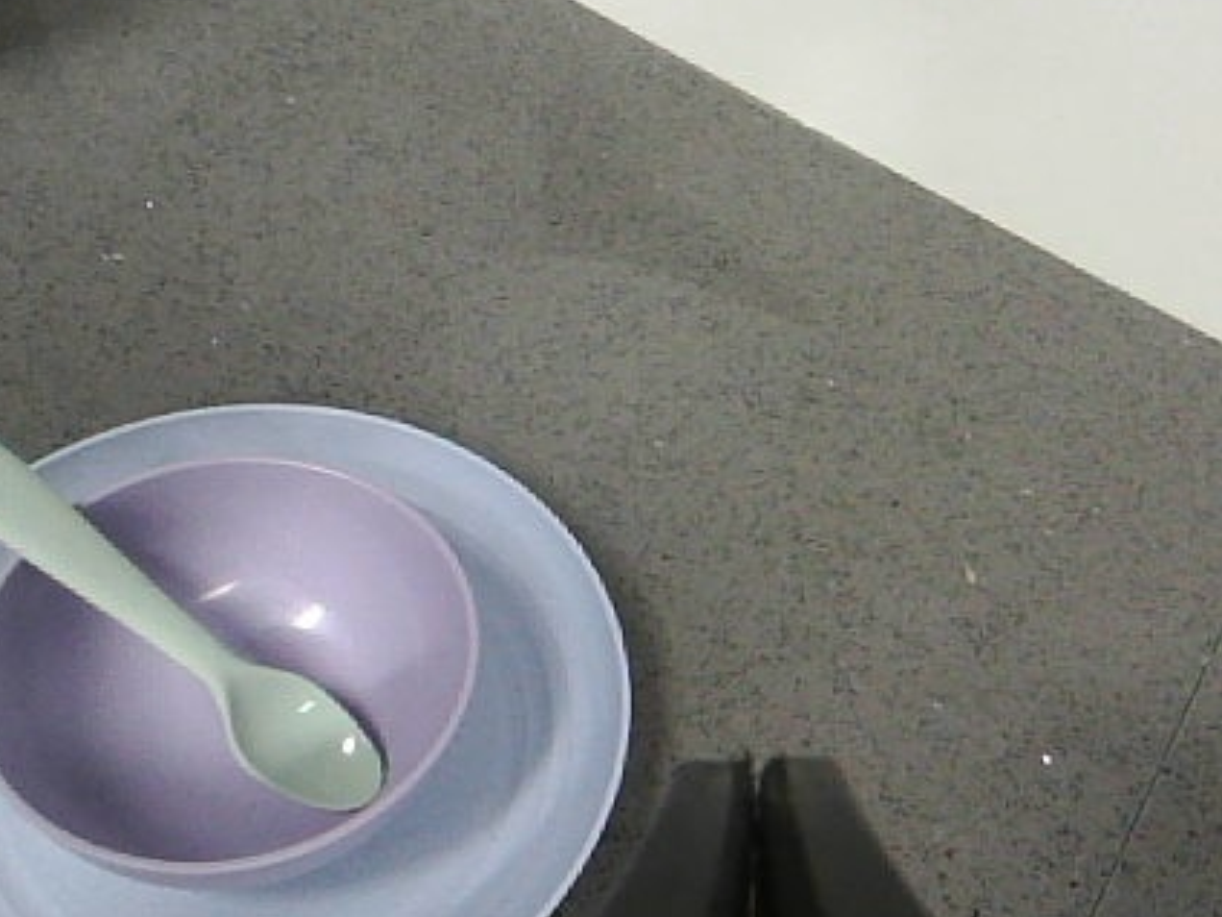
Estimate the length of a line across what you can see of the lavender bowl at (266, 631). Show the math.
Actual size ≈ 13.2 cm
Endpoints: (50, 831), (404, 505)
Size in pixels = √((404 - 50)² + (831 - 505)²) = 481 px
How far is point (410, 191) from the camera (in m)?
0.61
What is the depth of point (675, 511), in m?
0.52
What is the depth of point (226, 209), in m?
0.58
